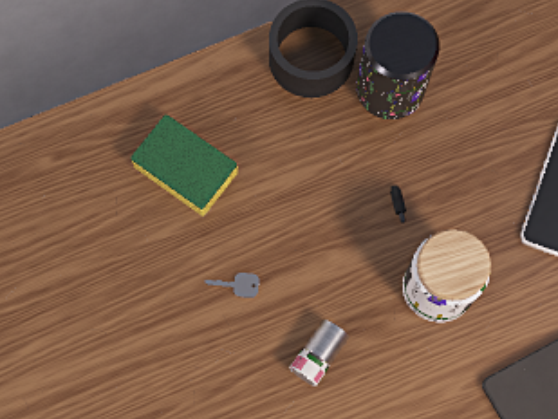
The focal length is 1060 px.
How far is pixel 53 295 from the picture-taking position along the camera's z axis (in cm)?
110.9

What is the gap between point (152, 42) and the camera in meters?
1.87

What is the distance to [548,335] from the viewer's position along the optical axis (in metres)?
1.10

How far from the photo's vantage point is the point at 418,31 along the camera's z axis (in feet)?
3.55

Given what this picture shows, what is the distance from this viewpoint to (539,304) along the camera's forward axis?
1.11 meters

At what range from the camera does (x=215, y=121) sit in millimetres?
1170
